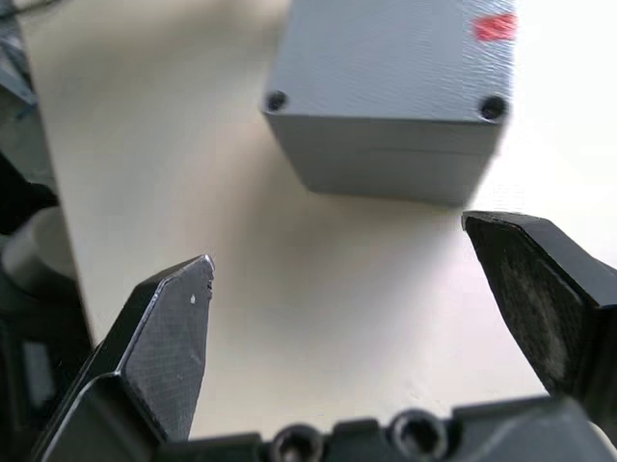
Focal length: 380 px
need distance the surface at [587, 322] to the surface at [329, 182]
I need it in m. They're about 0.117 m apart.
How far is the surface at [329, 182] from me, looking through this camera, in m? The camera is 0.165 m from the surface at [329, 182].
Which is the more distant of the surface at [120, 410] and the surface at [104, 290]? Farther: the surface at [104, 290]
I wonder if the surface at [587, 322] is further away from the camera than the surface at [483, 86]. No.
